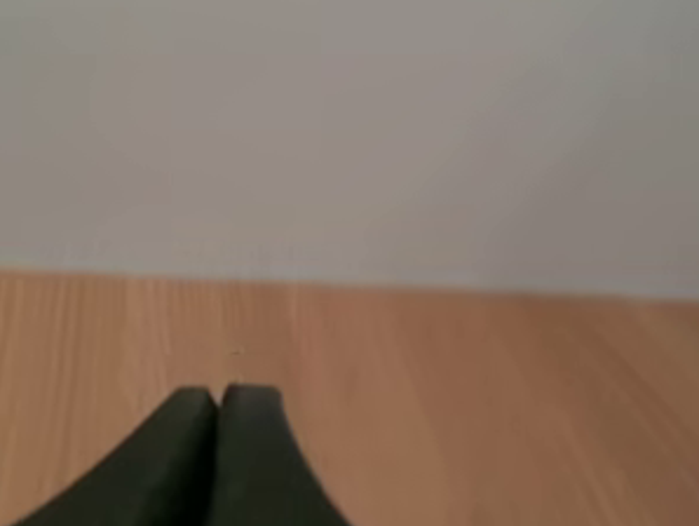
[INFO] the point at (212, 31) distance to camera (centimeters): 51.1
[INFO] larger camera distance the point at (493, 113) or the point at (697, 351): point at (697, 351)
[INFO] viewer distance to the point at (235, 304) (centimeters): 61.0
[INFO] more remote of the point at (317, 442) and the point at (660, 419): point at (660, 419)
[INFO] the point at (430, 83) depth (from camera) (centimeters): 54.7
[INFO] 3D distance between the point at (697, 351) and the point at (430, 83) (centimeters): 29.1
